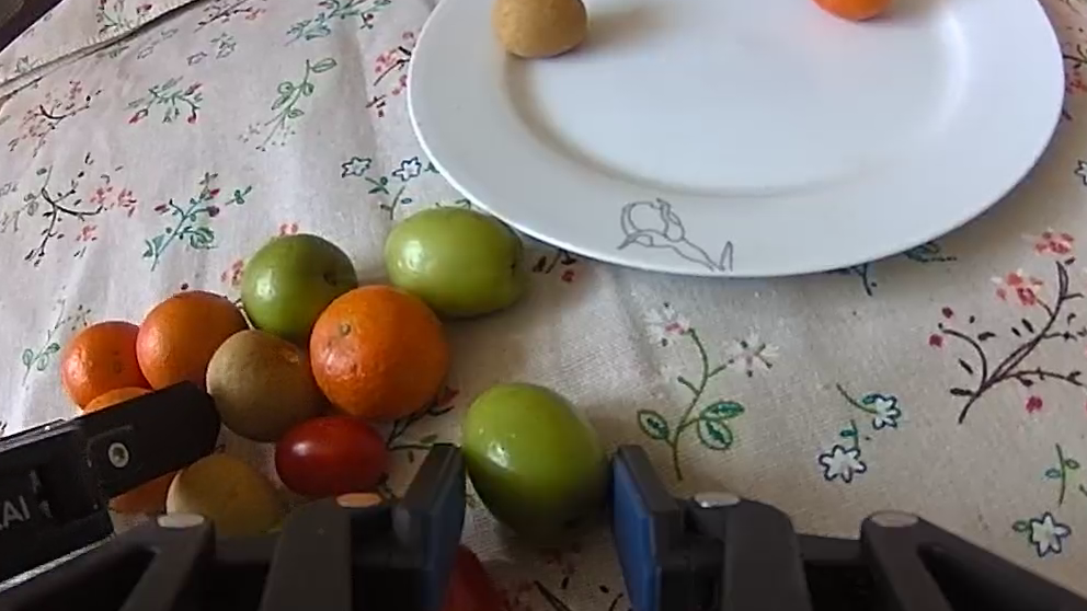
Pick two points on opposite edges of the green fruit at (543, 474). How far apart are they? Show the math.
True size ≈ 3.2 cm
Edge pixels: (489, 389), (576, 526)
Size in the image = √((576 − 489)² + (526 − 389)²) = 162 px
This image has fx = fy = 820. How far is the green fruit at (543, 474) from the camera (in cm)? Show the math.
Depth = focal length × true size / size in the image = 820 × 3.2 / 162 = 16.2 cm
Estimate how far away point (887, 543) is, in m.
0.08
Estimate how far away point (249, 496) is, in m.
0.17
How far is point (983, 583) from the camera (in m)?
0.07
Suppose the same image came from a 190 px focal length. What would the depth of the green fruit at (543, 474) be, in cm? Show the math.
Depth = focal length × true size / size in the image = 190 × 3.2 / 162 = 3.8 cm
